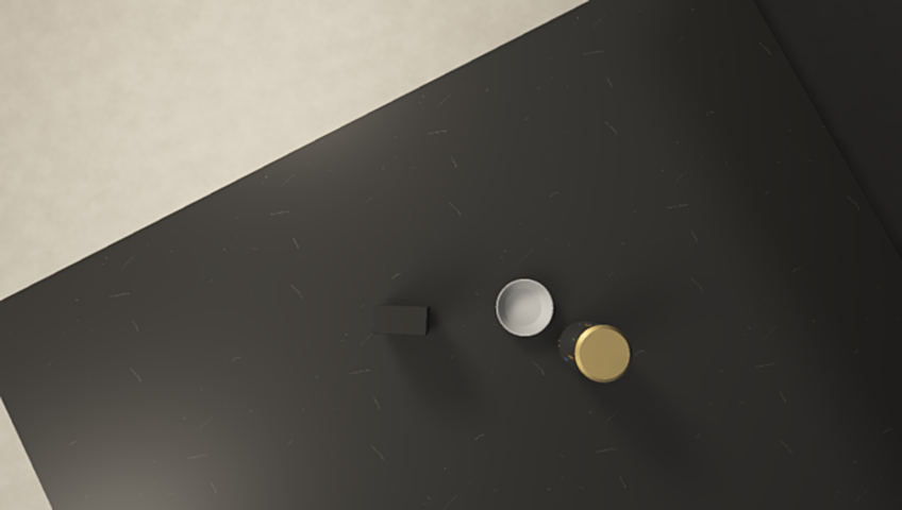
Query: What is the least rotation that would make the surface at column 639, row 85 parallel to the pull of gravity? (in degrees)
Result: 90
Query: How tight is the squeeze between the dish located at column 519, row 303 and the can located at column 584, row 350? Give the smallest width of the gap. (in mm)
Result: 25
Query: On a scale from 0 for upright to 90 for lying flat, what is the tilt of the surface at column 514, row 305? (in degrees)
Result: 90
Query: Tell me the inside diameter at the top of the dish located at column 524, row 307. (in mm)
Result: 72
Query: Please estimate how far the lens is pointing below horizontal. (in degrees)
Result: 86
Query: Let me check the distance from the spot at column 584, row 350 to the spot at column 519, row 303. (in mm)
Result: 144
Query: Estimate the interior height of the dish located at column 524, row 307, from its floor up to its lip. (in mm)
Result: 20
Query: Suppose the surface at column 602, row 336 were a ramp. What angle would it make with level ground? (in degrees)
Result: 0
